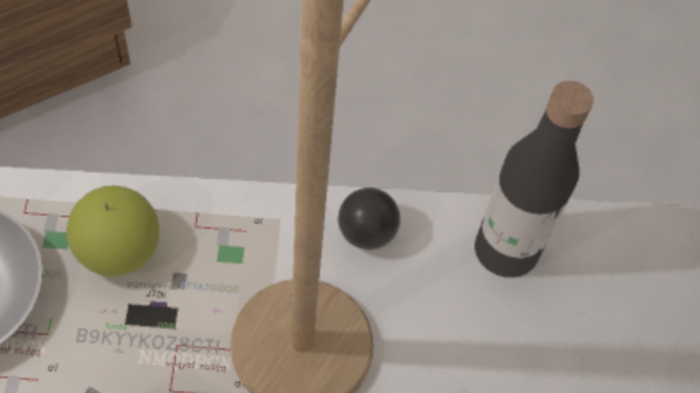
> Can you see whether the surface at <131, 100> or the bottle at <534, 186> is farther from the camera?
The surface at <131, 100>, it's more distant.
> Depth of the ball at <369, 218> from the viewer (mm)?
It's roughly 856 millimeters from the lens.
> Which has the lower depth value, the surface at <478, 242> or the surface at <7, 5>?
It looks like the surface at <478, 242> is nearer.
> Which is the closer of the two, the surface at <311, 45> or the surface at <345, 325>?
The surface at <311, 45> is in front.
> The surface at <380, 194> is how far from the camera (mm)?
869 millimeters or so.
